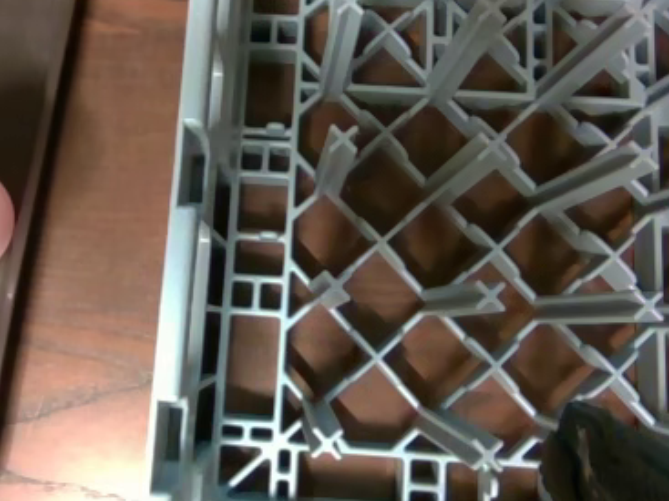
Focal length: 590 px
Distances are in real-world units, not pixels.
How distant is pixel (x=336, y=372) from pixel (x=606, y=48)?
Roughly 0.180m.
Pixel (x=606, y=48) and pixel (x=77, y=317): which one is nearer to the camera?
Pixel (x=606, y=48).
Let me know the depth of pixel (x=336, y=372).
Roughly 0.293m.
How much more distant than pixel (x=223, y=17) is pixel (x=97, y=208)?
Roughly 0.066m.
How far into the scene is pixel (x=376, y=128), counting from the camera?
Roughly 0.290m.
